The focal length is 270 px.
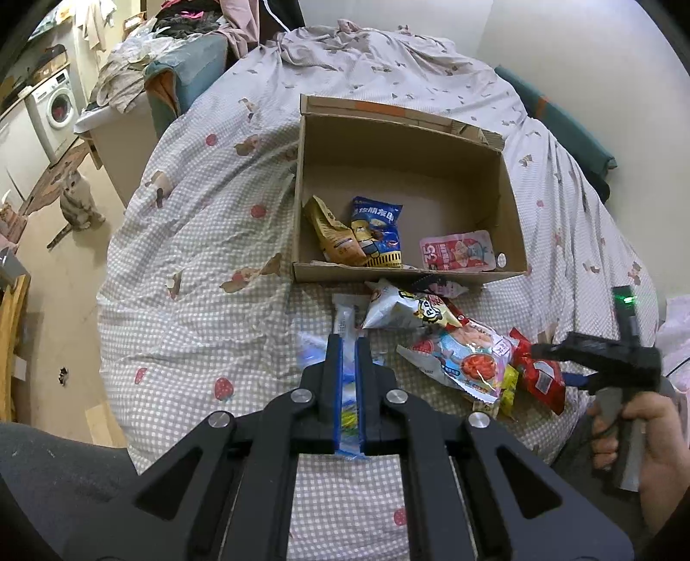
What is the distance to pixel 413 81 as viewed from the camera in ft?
2.491

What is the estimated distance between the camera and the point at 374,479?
8.14 inches

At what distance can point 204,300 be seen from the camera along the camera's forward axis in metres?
0.279

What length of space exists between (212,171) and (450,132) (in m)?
0.450

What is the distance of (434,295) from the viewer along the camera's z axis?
10.97 inches

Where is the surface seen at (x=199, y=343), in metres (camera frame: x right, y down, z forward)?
(-0.160, 0.072, 0.251)

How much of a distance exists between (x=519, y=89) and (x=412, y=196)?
4.348ft

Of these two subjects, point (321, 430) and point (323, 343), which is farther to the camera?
point (323, 343)

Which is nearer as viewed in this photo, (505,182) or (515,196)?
(505,182)

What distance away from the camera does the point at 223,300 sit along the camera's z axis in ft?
0.925

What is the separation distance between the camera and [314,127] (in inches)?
11.34

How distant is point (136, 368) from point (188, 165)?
319 millimetres

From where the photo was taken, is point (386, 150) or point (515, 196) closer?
point (386, 150)

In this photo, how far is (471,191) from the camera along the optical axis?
0.389 metres

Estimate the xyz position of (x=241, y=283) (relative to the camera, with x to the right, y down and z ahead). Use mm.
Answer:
(-124, 8, 296)

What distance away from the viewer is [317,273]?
266 mm

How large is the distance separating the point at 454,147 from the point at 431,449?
369 mm

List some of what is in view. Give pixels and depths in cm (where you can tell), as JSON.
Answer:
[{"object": "blue packet", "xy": [380, 231], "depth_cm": 31.7}, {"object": "open cardboard box", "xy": [513, 225], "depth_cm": 30.2}, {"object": "washing machine", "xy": [56, 104]}, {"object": "pink pouch", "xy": [457, 250], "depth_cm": 35.7}, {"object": "red packet", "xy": [541, 380], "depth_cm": 22.5}, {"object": "light-blue packet", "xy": [464, 358], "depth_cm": 22.5}]
